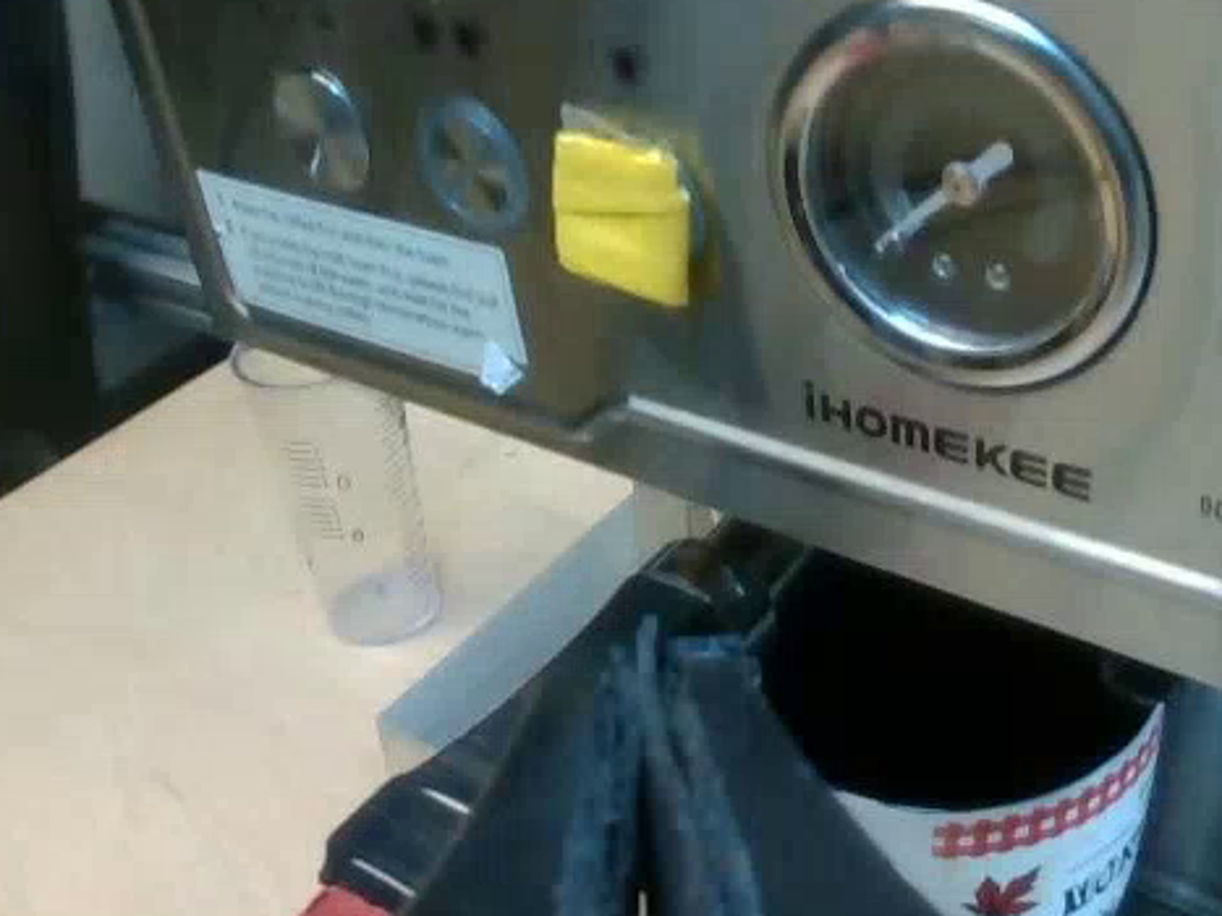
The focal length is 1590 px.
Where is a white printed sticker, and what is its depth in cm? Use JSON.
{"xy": [362, 278], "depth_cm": 23.7}
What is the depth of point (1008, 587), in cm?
19.2
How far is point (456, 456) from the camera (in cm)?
67.5
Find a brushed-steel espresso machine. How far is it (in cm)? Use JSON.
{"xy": [702, 6], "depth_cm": 17.6}
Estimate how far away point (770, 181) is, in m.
0.182
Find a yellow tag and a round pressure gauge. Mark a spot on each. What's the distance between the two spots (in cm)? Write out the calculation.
Yellow tag: pixel (618, 213), depth: about 19.5 cm
Round pressure gauge: pixel (959, 184), depth: about 16.7 cm
Offset across the image: about 3.5 cm
Depth offset = 19.5 - 16.7 = 2.8 cm
Total distance = sqrt(offset across the image^2 + depth offset^2) = sqrt(3.5^2 + 2.8^2) = 4.5 cm
